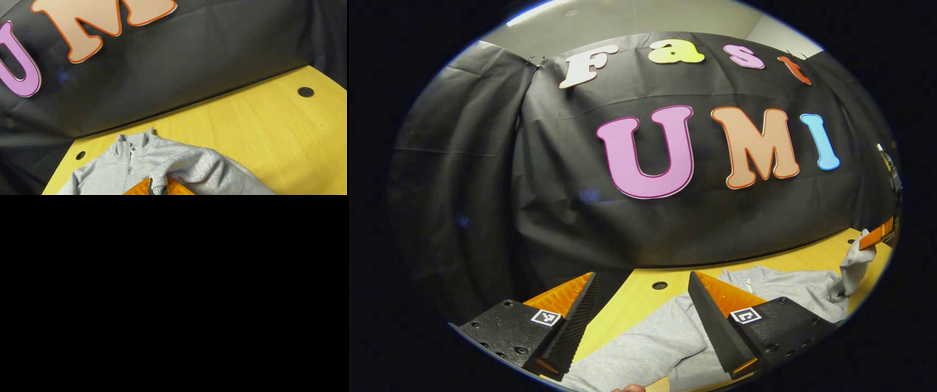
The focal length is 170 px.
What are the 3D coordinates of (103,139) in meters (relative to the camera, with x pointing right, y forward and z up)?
(-0.276, 0.591, -0.186)

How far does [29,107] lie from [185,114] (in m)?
0.62

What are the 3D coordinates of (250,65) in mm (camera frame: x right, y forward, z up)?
(256, 497, 122)

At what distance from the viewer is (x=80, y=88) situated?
0.50m

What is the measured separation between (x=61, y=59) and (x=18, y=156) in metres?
0.64

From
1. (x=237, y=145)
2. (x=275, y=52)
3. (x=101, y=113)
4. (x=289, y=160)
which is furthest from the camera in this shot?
(x=101, y=113)

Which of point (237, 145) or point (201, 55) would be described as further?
point (201, 55)

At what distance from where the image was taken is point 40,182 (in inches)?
23.26

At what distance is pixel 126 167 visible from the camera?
15.34 inches

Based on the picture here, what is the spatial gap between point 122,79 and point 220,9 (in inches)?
15.29

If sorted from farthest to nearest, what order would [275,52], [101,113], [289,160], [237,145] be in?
[101,113]
[275,52]
[237,145]
[289,160]

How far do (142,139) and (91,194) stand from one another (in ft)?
0.80

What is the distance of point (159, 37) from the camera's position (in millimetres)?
439

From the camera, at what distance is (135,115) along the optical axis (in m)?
0.58

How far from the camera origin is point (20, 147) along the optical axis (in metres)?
0.49

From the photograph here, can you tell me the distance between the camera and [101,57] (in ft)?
1.49

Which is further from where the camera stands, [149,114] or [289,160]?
[149,114]

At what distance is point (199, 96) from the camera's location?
55.4cm

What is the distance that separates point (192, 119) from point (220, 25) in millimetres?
334

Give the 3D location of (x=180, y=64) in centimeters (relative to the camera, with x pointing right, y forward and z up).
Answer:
(2.2, 48.8, 11.2)

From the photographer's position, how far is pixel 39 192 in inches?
22.61

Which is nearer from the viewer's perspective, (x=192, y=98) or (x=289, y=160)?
(x=289, y=160)

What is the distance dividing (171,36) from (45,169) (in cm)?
93.0
